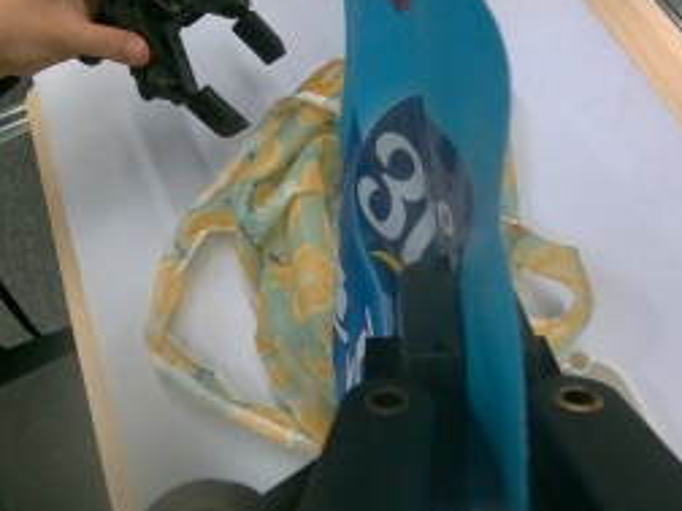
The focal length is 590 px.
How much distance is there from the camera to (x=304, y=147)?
1.312 feet

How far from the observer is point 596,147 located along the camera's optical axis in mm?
467

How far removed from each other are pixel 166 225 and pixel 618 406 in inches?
18.37

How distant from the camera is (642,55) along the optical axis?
506 mm

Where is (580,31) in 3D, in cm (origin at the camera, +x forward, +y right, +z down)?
(51.9, 21.8, -20.4)

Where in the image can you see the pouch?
(420, 150)

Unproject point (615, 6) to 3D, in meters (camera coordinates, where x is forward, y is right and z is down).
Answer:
(0.533, 0.258, -0.234)

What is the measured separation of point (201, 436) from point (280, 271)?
145 mm

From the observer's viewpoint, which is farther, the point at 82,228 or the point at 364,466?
the point at 82,228

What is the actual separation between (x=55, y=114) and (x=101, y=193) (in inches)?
4.09

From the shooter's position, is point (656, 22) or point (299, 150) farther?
point (656, 22)

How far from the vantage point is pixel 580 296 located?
0.386 meters

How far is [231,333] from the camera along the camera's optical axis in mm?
448

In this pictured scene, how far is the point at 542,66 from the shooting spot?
1.667 feet

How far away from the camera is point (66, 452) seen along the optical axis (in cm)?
53.9

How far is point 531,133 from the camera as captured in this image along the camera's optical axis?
48.2cm

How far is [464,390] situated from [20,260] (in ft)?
4.608

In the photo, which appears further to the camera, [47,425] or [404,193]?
[47,425]
